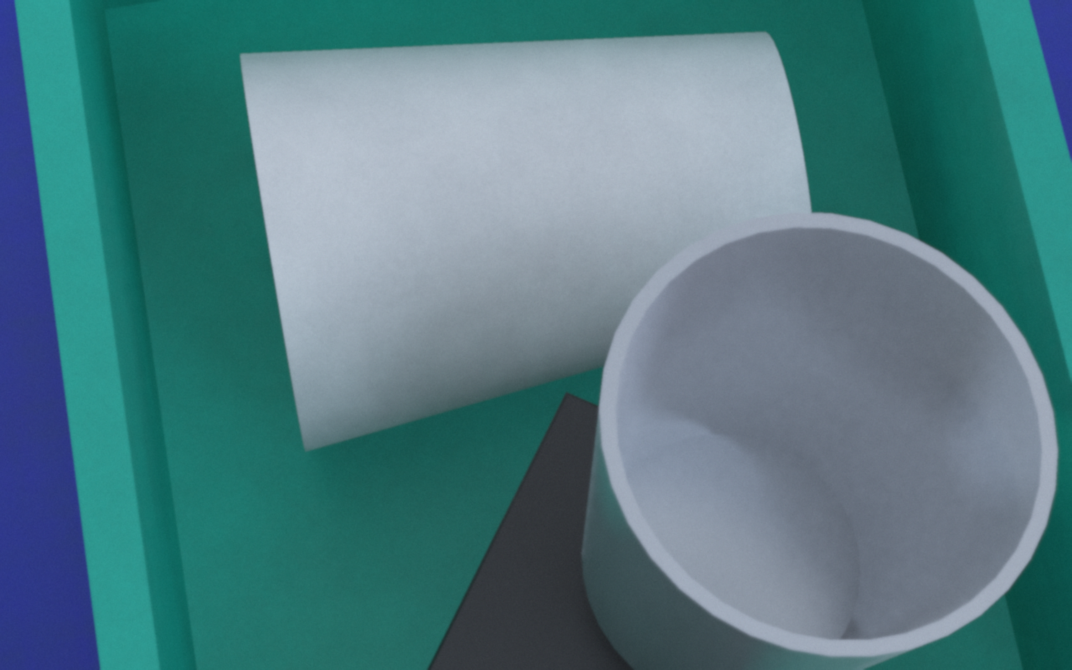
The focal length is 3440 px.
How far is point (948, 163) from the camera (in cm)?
74.5
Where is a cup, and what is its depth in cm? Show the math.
Position in the image: (811, 452)
Opposite edges: (595, 441), (1055, 441)
Size in the image = 1055 - 595 = 460 px
Actual size ~ 8.6 cm
Distance from the camera = focal length * actual size / size in the image = 3440 * 8.6 / 460 = 64.3 cm
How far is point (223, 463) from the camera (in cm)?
77.7
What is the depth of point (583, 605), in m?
0.703
